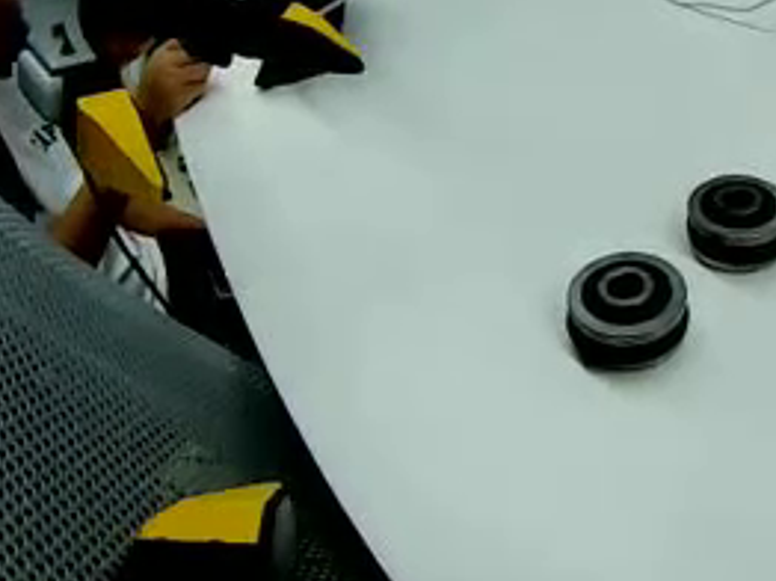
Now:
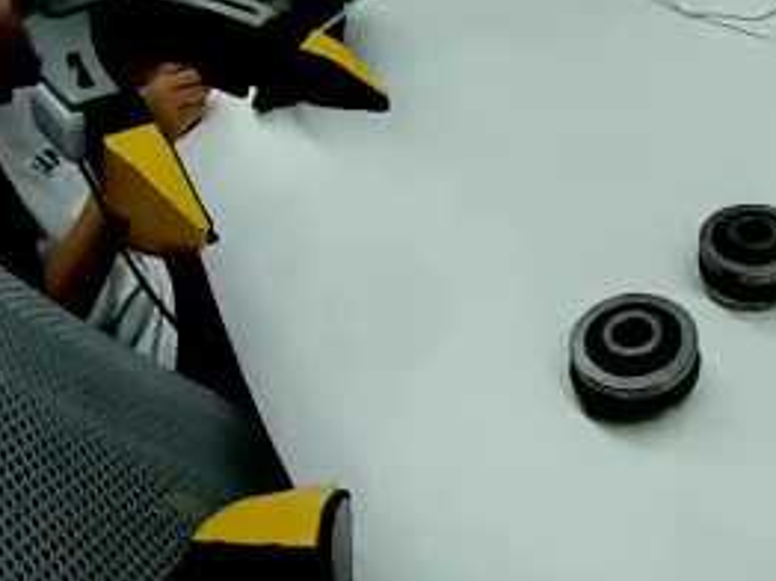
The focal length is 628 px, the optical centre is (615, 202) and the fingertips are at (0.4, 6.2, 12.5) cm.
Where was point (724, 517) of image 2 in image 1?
[712, 461]
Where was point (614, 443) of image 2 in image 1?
[605, 389]
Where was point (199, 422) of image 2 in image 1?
[209, 373]
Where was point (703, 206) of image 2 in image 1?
[690, 177]
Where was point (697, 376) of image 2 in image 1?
[685, 328]
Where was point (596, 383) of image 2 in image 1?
[591, 331]
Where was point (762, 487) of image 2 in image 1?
[748, 434]
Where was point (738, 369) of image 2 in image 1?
[725, 325]
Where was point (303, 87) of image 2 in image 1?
[282, 54]
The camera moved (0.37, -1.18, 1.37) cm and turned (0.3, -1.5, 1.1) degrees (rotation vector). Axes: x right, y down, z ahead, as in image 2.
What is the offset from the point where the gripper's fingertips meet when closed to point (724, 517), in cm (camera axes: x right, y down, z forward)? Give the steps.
In image 1: (712, 461)
Lens distortion: too large to triangulate
Depth by eye ≈ 16.3 cm
Right of the camera ≈ 3.1 cm
Down from the camera ≈ 9.1 cm
Offset = (right, down, depth) - fingertips = (3.1, 9.1, 16.3) - (0.4, 6.2, 12.5) = (2.7, 2.9, 3.8) cm
Between the fingers? no
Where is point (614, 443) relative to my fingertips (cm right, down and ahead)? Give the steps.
In image 1: (605, 389)
Lens distortion: too large to triangulate
Depth by eye ≈ 18.8 cm
Right of the camera ≈ 0.0 cm
Down from the camera ≈ 7.6 cm
Offset = (right, down, depth) - fingertips = (0.0, 7.6, 18.8) - (0.4, 6.2, 12.5) = (-0.4, 1.4, 6.3) cm
Between the fingers? no
